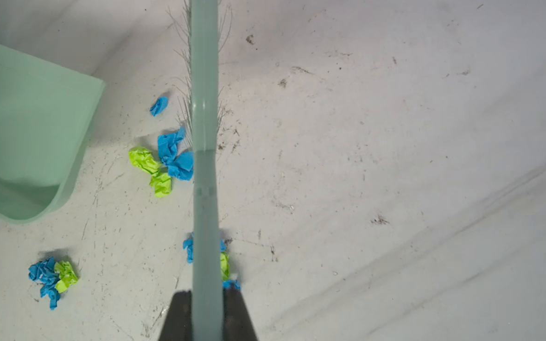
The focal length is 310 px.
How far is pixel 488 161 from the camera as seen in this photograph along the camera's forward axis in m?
0.31

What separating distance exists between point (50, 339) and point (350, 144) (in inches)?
14.41

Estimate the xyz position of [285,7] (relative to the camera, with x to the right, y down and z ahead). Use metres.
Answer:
(0.012, -0.158, 0.316)

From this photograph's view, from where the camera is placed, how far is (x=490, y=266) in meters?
0.31

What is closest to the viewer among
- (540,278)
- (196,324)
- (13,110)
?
(196,324)

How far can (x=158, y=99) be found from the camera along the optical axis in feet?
1.02

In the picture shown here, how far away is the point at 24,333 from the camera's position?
31.9 centimetres

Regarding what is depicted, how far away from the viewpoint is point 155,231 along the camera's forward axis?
317 millimetres

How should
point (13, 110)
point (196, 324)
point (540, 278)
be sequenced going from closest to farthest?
point (196, 324) < point (13, 110) < point (540, 278)

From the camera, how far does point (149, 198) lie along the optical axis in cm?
31.8

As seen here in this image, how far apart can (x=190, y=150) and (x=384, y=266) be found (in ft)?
0.66

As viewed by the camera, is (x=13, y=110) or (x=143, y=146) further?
(x=143, y=146)

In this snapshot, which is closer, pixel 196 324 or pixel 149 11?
pixel 196 324

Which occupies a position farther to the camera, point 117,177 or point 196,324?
point 117,177

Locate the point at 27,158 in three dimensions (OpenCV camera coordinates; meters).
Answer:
(-0.222, -0.008, 0.244)

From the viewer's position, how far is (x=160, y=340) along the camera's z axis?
7.6 centimetres

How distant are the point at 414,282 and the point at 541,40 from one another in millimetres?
220

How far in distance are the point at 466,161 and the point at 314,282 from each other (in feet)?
0.53

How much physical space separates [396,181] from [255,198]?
12.5 cm

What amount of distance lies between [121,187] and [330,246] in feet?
0.71

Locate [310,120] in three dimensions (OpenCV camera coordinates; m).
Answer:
(0.033, -0.047, 0.314)

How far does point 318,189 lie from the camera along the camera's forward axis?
12.31 inches

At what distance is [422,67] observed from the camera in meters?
0.31
